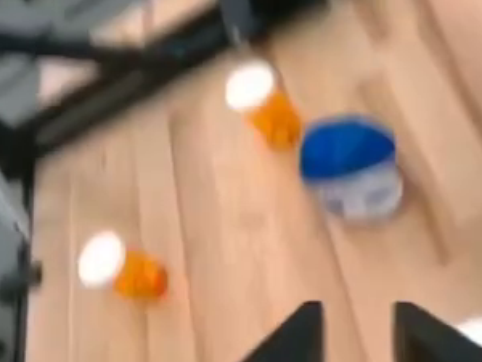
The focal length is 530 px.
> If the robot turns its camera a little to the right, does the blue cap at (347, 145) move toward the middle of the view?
Yes.
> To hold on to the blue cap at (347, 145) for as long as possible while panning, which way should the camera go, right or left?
Right.
